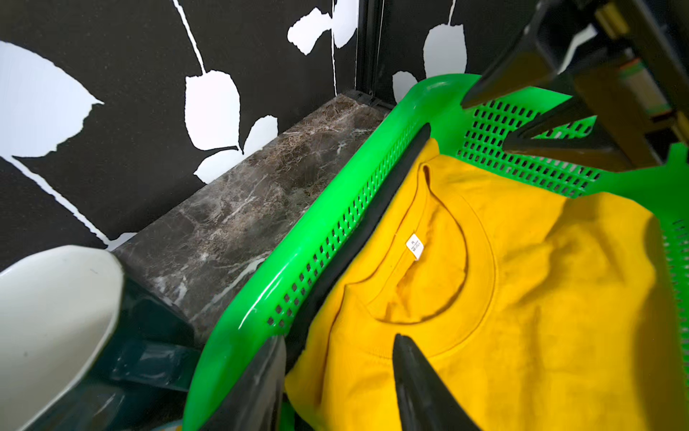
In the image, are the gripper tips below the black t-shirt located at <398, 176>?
Yes.
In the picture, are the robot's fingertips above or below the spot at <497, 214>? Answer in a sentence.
In the picture, the robot's fingertips are below the spot at <497, 214>.
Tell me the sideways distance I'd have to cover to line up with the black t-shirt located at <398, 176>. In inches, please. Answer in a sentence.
The sideways correction needed to align the end effector with the black t-shirt located at <398, 176> is 2.1 inches right.
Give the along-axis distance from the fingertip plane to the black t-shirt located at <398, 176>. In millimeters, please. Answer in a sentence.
In the gripper's forward direction, the gap from the tips to the black t-shirt located at <398, 176> measures 140 millimeters.
